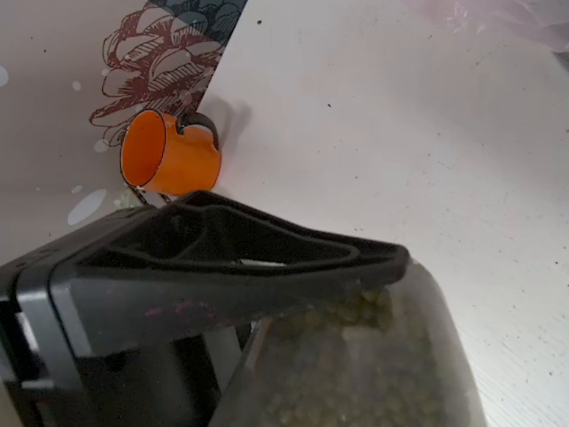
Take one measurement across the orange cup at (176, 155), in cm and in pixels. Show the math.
Physical size ≈ 11.7 cm
Opposite edges: (121, 149), (221, 160)
Size in pixels = sqrt((221 - 121)^2 + (160 - 149)^2) = 101 px
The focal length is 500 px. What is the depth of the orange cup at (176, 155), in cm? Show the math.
Depth = focal length * physical size / size in pixels = 500 * 11.7 / 101 = 57.9 cm
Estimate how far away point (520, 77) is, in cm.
41.7
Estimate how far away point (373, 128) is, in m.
0.496
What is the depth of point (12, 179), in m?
0.624
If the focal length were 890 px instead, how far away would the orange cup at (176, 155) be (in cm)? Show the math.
Depth = focal length * physical size / size in pixels = 890 * 11.7 / 101 = 103.1 cm
